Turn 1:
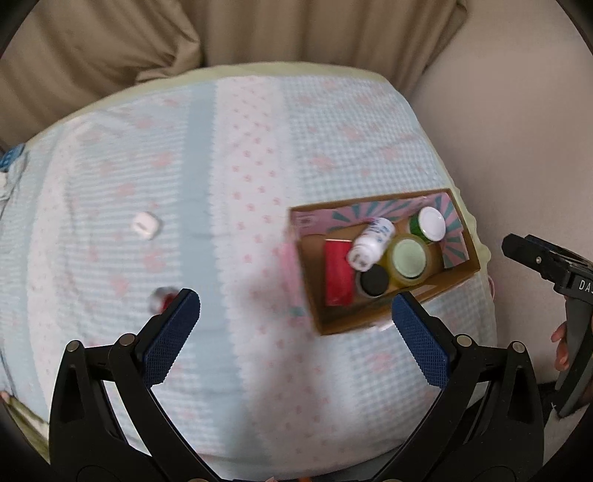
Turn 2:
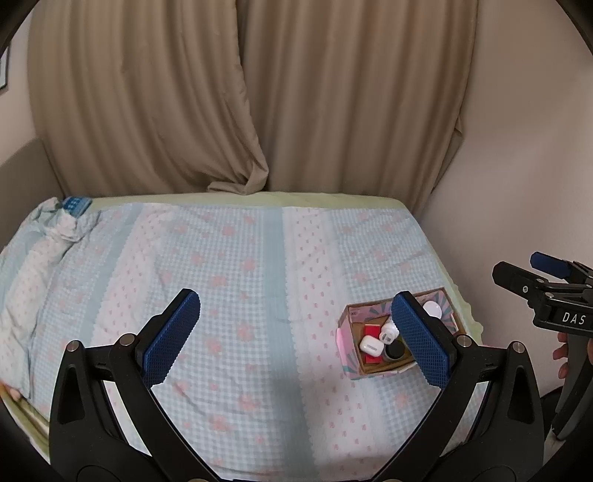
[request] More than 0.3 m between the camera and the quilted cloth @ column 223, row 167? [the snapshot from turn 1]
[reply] Yep
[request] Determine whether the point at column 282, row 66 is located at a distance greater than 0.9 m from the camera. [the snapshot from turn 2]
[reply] Nope
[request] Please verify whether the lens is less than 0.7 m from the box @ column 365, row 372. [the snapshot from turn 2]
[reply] Yep
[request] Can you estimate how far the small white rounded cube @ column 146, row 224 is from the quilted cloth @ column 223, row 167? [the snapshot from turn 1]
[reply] The straight-line distance between the quilted cloth @ column 223, row 167 and the small white rounded cube @ column 146, row 224 is 0.174 m.
